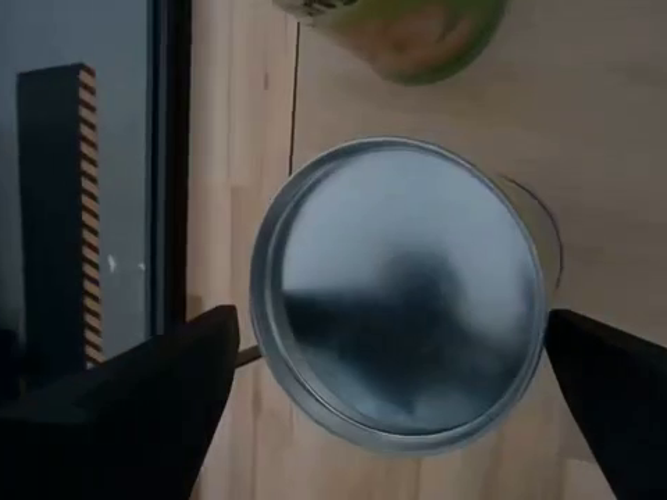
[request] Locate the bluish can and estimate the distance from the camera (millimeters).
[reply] column 400, row 284, 107 millimetres
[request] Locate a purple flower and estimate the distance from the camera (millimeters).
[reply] I don't see the purple flower anywhere in the frame.
